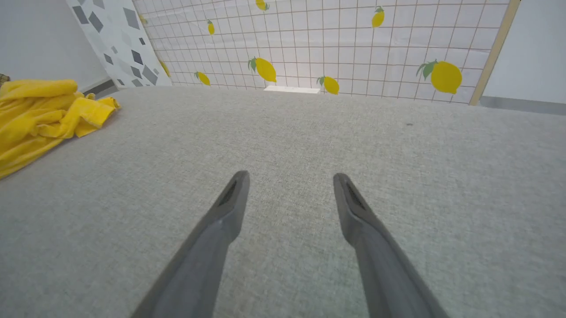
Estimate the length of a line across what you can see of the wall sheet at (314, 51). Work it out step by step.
Physical size ≈ 126.4 cm
Opposite edges: (154, 51), (490, 51)
Size in the image = 490 - 154 = 336 px
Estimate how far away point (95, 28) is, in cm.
109.1
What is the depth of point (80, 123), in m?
0.26
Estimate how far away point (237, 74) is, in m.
0.92
